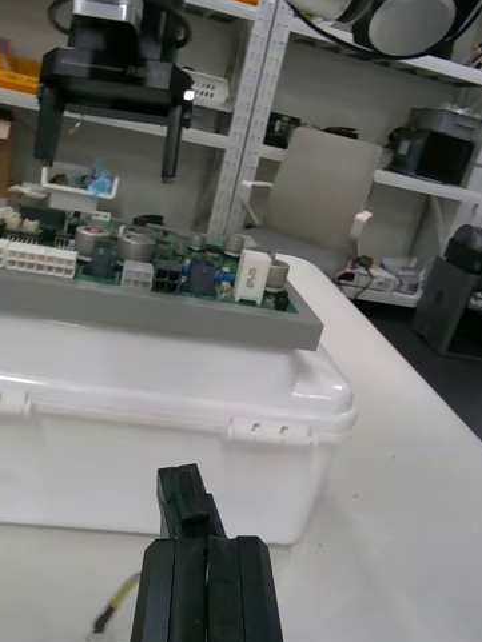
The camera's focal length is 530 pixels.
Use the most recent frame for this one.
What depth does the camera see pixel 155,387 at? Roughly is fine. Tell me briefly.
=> Around 10 inches.
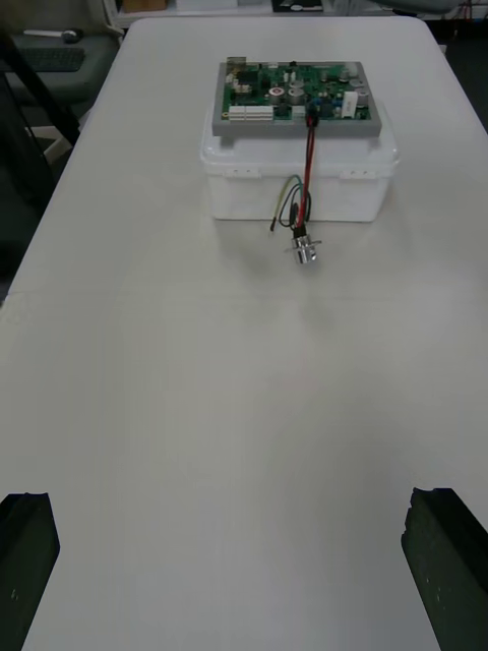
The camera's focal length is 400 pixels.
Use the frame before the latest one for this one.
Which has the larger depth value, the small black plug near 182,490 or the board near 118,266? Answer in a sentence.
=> It's the board.
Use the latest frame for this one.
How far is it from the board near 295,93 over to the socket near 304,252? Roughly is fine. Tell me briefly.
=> roughly 7 inches
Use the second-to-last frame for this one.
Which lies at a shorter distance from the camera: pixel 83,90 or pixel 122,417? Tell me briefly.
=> pixel 122,417
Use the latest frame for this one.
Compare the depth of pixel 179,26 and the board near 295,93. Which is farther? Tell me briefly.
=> Probably pixel 179,26.
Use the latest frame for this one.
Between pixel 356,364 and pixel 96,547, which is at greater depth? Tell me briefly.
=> Pixel 356,364, I'd say.
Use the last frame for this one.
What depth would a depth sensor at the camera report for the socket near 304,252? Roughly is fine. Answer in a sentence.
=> It's about 19 inches away.
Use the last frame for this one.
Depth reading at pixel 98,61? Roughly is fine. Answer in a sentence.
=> The camera is 53 inches from pixel 98,61.
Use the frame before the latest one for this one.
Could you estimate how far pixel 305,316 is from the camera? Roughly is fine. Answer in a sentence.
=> The camera is 11 inches from pixel 305,316.
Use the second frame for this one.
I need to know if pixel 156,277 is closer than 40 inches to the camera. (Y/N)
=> Y
